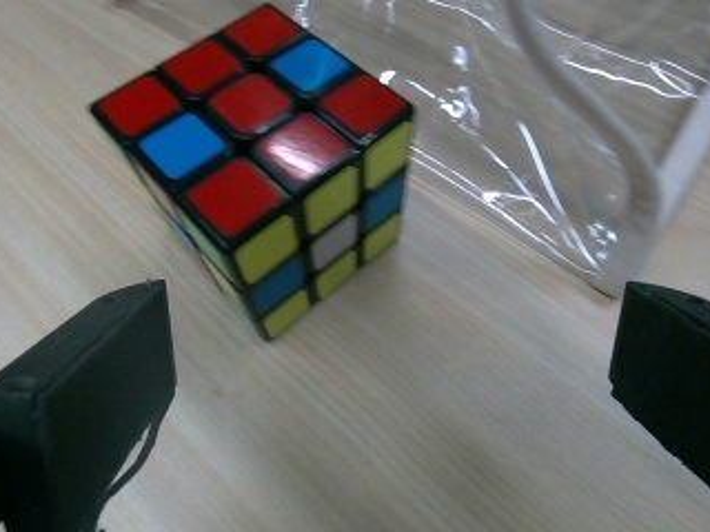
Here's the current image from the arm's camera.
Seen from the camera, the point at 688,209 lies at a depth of 16 cm.
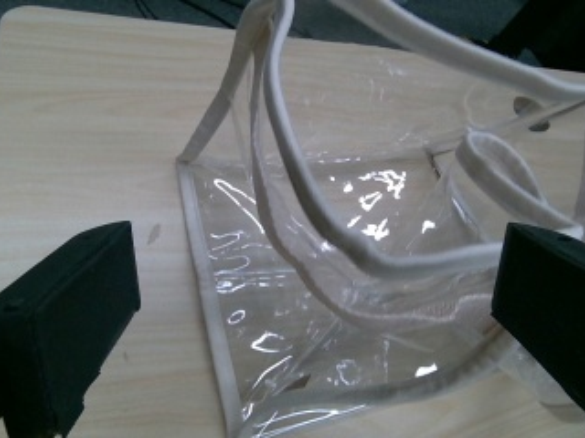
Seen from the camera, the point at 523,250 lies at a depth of 8 cm.
